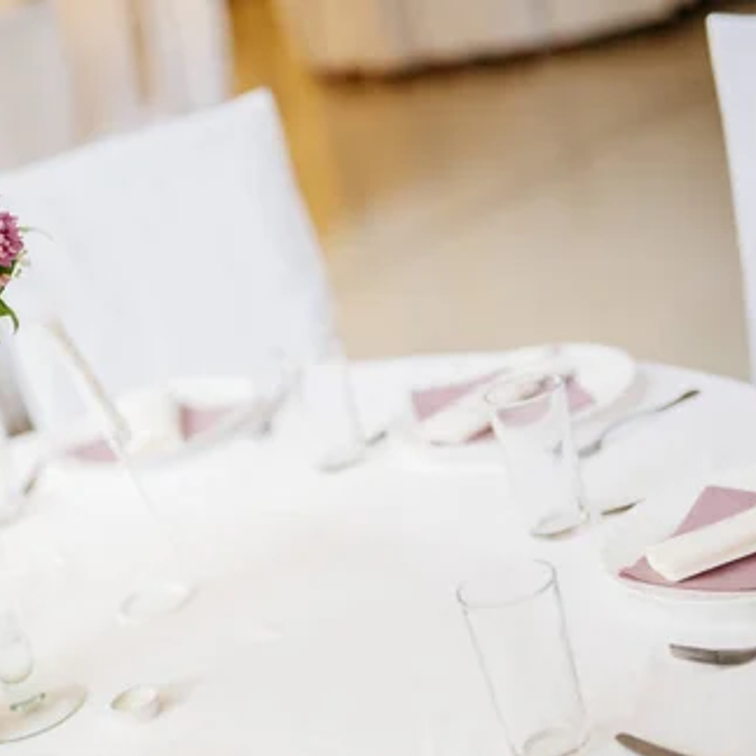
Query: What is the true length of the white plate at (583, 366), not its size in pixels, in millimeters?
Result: 211 mm.
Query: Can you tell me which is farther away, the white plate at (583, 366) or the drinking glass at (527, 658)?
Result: The white plate.
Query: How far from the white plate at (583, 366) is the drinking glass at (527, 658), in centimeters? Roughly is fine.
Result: 59 cm.
